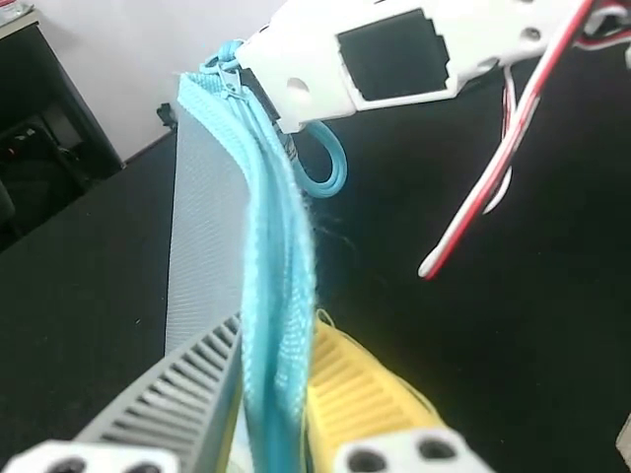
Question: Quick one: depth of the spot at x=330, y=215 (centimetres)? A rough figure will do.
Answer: 36

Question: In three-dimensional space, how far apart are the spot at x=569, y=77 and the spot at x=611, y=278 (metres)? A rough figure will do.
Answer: 0.21

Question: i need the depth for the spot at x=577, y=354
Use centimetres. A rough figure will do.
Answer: 25

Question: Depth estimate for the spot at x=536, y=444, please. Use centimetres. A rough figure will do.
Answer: 22

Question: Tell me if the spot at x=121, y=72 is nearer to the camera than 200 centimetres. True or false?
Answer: True

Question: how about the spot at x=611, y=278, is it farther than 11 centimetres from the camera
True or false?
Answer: True

